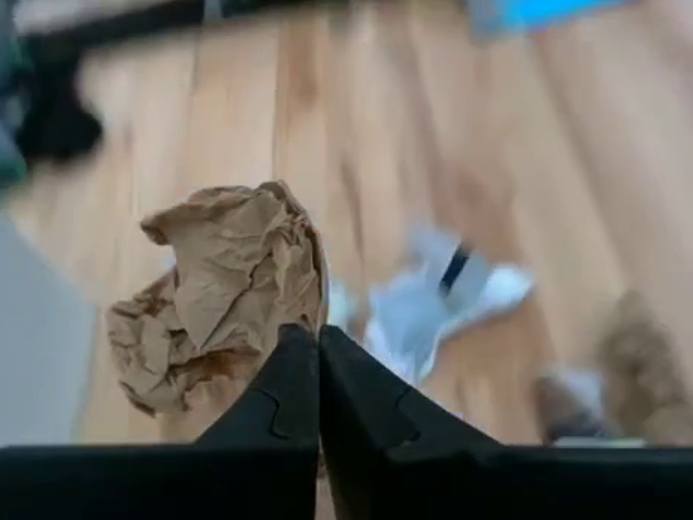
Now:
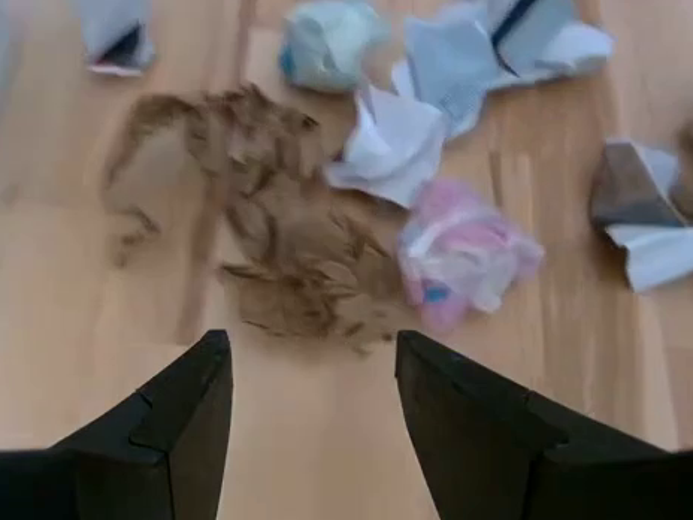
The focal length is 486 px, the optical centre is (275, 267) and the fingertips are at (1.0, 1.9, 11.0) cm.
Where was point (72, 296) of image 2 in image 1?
out of view
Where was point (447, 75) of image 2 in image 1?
[408, 328]
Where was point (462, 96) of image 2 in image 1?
[422, 342]
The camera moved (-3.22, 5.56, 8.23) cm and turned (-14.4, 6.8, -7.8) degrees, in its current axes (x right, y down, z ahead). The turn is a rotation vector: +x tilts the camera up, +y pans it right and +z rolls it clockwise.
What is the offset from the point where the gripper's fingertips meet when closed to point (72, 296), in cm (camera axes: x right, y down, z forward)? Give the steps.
Same point in image 1: out of view, so can't triangulate
Depth ≈ 20.7 cm
Right of the camera = (x - centre x) · depth / focal length = (72 - 275) · 20.7 / 486 = -8.6 cm
Down from the camera = (y - centre y) · depth / focal length = (296 - 267) · 20.7 / 486 = 1.2 cm
Offset = (right, down, depth) - fingertips = (-8.6, 1.2, 20.7) - (1.0, 1.9, 11.0) = (-9.6, -0.7, 9.7) cm
Would closing now pinch that exact spot? no
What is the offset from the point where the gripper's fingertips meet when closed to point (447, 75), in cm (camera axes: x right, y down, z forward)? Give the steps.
Same point in image 1: (408, 328)
Lens distortion: small
Without the rotation = (408, 328) rotated by (14.4, -6.8, 7.8) degrees = (346, 219)
Disparity in y = 219 - 75 = 144 px
Pixels from centre = 219 - 267 = -48 px
Depth = (focal length · move down - pixels from centre · move ahead) / disparity = (486 · 5.56 - (-48) · 8.23) / 144 = (2702.16 - (-395.04)) / 144 = 3097.2 / 144 = 21.5 cm
Right of the camera = (x - centre x) · depth / focal length = (447 - 275) · 21.5 / 486 = 7.6 cm
Down from the camera = (y - centre y) · depth / focal length = (75 - 267) · 21.5 / 486 = -8.5 cm
Offset = (right, down, depth) - fingertips = (7.6, -8.5, 21.5) - (1.0, 1.9, 11.0) = (6.6, -10.4, 10.5) cm
Would closing now pinch that exact spot? no
